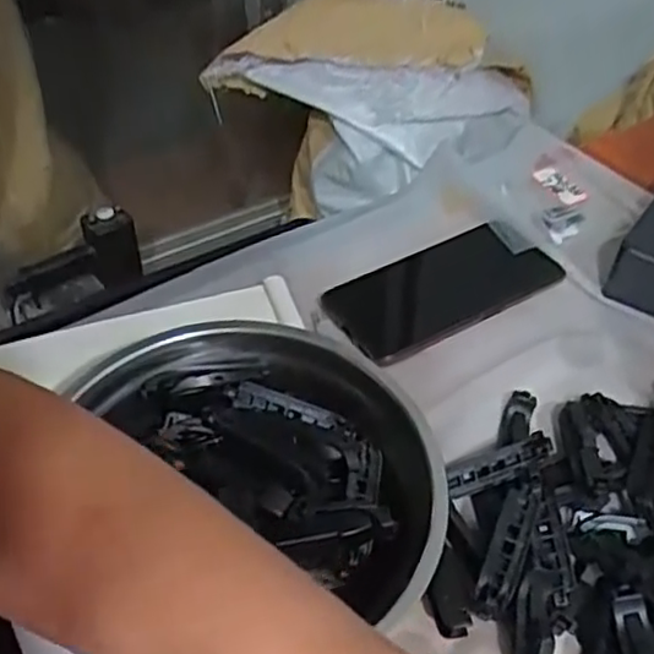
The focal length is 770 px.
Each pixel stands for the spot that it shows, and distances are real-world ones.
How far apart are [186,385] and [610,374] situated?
27.4 centimetres

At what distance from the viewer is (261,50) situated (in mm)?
1137

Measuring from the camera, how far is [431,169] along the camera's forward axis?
2.057 ft

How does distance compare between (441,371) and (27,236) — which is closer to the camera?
(441,371)

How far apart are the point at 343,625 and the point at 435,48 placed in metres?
1.157

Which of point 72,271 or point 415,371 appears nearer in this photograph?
point 415,371

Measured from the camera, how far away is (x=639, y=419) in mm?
462

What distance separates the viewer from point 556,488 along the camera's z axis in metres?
0.422

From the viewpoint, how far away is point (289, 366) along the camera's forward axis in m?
0.441

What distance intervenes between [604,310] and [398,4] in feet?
2.530

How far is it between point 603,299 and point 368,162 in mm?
702

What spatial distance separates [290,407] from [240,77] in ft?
2.777

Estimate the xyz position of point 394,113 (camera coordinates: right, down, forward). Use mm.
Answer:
(96, -301, 1115)

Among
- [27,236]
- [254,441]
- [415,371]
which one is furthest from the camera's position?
[27,236]

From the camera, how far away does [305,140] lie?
1263 mm

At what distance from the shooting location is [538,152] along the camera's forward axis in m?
0.652

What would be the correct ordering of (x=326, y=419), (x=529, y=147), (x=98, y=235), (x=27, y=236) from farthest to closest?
(x=27, y=236)
(x=98, y=235)
(x=529, y=147)
(x=326, y=419)

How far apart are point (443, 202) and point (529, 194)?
67 millimetres

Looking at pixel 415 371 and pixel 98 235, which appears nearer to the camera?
pixel 415 371

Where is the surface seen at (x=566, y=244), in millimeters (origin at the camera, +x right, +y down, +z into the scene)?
(182, -62, 590)

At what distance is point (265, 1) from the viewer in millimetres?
1380

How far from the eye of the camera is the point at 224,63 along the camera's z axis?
3.601 feet

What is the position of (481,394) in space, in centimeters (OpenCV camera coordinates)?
(9.7, 4.3, 48.0)
